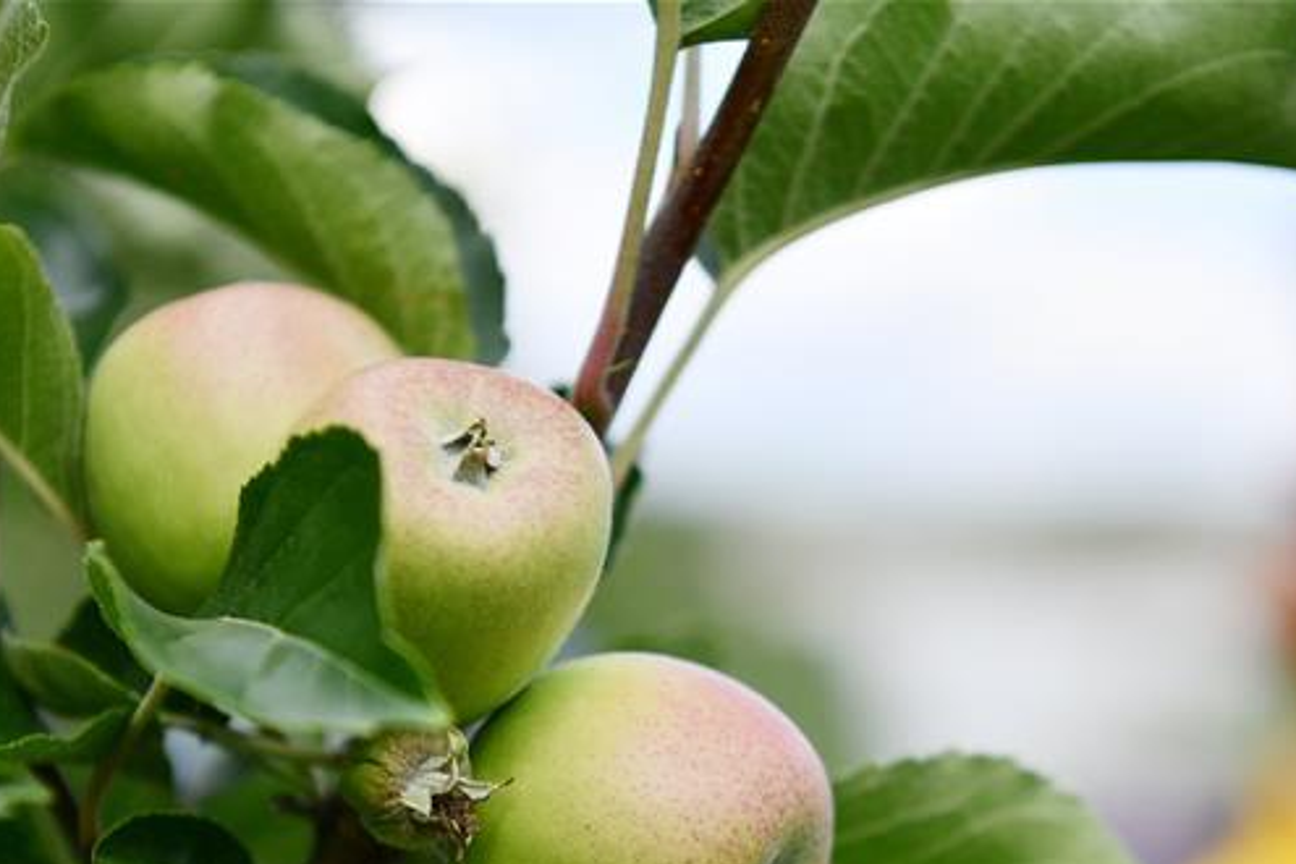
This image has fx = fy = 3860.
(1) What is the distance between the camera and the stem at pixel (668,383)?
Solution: 19.8 inches
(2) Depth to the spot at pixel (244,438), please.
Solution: 18.5 inches
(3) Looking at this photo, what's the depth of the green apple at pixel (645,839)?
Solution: 18.1 inches
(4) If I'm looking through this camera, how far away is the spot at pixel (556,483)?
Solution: 17.9 inches
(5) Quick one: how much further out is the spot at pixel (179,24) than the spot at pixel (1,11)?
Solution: 7.1 inches
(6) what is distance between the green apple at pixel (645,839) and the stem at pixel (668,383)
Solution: 2.9 inches
